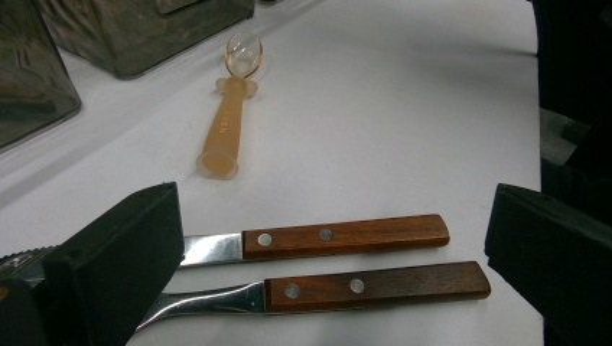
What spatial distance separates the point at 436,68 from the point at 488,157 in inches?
4.39

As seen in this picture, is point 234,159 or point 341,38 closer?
point 234,159

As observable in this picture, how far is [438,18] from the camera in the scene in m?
0.36

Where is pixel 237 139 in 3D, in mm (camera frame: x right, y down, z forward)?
(-38, -19, 172)

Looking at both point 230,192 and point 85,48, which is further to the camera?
point 85,48

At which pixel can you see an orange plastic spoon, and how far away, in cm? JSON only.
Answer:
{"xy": [225, 120], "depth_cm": 17.6}

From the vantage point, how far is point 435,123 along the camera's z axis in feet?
0.75

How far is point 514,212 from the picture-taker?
0.252ft

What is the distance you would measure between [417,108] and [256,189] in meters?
0.14

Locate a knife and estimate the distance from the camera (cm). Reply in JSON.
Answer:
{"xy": [345, 235], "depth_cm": 14.3}

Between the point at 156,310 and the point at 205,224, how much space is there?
4.2 centimetres

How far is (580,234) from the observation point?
0.205ft

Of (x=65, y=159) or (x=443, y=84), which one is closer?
(x=65, y=159)

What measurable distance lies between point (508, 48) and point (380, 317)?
339 mm

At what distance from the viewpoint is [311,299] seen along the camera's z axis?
12.3 centimetres

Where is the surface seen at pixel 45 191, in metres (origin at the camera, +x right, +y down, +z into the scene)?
(-0.124, 0.008, 0.147)

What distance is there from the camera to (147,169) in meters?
0.16

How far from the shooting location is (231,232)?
14.7 cm

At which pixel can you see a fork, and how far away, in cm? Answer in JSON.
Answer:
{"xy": [376, 284], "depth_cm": 13.0}

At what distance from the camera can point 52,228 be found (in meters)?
0.14
